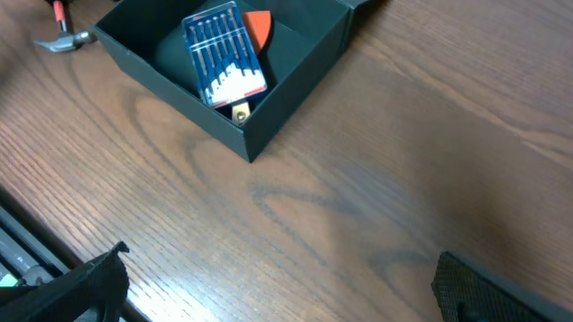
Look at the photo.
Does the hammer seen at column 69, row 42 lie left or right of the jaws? left
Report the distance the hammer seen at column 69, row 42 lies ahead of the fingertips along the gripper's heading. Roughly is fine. about 34 cm
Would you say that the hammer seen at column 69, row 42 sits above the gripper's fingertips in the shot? yes
